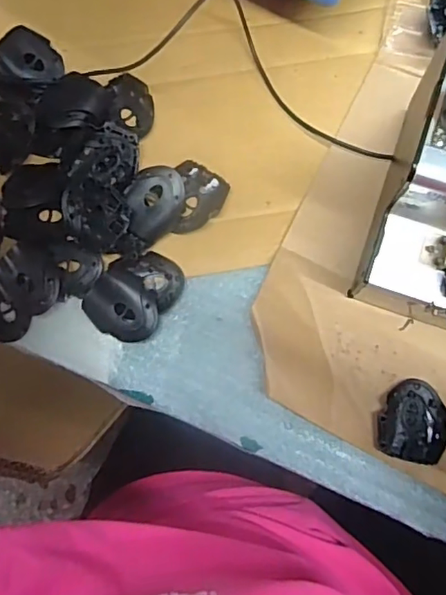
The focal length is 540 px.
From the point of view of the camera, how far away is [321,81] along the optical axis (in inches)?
18.57

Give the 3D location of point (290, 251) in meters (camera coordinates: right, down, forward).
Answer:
(0.057, -0.039, 0.446)

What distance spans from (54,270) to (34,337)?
0.058 m

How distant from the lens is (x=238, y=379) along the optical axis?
438 millimetres

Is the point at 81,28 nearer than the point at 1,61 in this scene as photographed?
No

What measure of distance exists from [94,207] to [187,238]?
7.9 cm

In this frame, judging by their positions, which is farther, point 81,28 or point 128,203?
point 81,28

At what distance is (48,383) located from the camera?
570 mm

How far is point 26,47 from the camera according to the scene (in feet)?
1.527

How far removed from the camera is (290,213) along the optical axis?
1.480ft

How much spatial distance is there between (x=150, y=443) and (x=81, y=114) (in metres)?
0.380

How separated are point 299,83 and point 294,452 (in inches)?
12.47

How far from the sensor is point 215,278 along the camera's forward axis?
1.494 ft

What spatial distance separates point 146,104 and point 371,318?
0.873 ft

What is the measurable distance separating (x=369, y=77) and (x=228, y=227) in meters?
0.188

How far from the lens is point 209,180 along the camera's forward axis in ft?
1.492

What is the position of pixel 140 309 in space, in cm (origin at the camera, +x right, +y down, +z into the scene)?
(-6.4, 0.9, 43.0)

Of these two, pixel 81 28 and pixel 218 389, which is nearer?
pixel 218 389

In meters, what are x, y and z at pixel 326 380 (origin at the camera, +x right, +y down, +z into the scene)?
(0.083, 0.066, 0.432)

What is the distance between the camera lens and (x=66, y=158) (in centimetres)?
45.3

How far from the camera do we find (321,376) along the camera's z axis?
0.432m
